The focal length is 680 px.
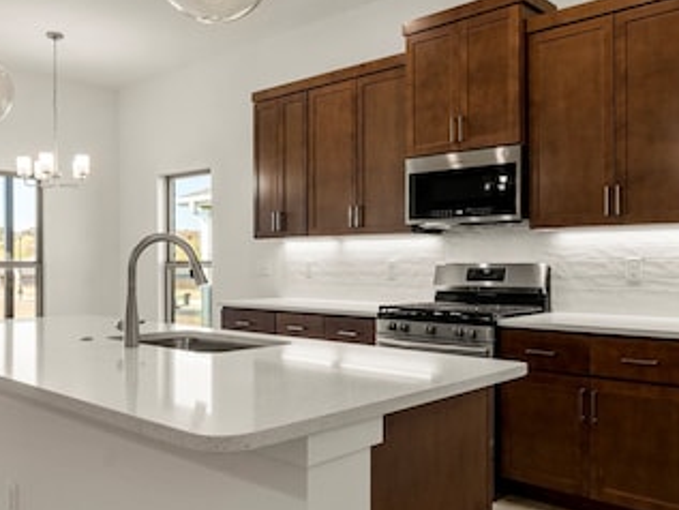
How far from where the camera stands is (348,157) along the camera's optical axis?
4.52 m

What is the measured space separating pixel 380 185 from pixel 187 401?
3.10 metres

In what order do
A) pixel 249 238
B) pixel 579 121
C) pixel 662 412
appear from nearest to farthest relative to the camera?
pixel 662 412
pixel 579 121
pixel 249 238

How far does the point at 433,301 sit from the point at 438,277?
0.50 feet

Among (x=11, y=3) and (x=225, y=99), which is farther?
(x=225, y=99)

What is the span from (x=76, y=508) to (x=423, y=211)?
2.55m

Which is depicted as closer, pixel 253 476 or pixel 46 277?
pixel 253 476

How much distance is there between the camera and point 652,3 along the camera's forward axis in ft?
10.3

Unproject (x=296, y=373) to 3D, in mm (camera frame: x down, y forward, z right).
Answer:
(299, 1701, -108)

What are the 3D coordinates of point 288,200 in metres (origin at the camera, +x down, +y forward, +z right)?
(-0.40, 4.95, -0.38)

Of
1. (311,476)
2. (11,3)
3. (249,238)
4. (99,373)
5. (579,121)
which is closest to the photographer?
(311,476)

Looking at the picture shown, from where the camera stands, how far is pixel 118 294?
7.09 metres

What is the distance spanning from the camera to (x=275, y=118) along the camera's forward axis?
199 inches

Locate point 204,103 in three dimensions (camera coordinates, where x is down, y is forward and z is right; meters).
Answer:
(-1.37, 6.13, -1.22)

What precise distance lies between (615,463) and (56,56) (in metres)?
5.52

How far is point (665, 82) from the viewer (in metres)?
3.09

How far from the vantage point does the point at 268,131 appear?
201 inches

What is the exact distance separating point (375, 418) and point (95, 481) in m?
0.96

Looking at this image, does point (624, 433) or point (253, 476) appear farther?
point (624, 433)

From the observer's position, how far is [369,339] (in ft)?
12.9

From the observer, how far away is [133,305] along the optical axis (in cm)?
223

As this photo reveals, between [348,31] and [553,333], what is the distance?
9.20 ft

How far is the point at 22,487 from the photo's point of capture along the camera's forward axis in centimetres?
221
